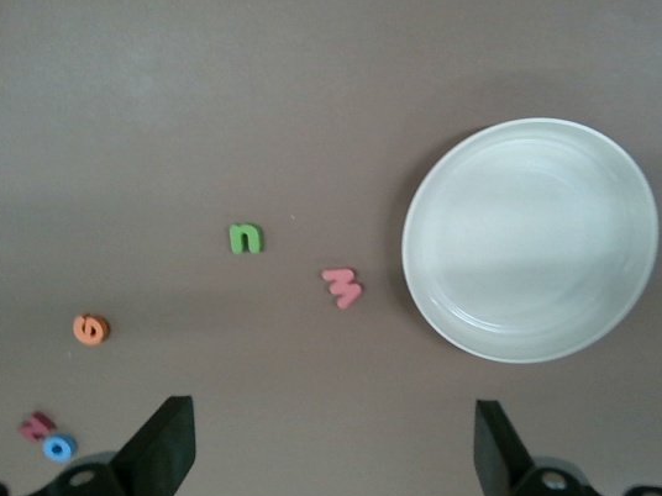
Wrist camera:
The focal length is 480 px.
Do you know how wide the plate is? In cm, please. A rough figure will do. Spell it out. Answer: twenty centimetres
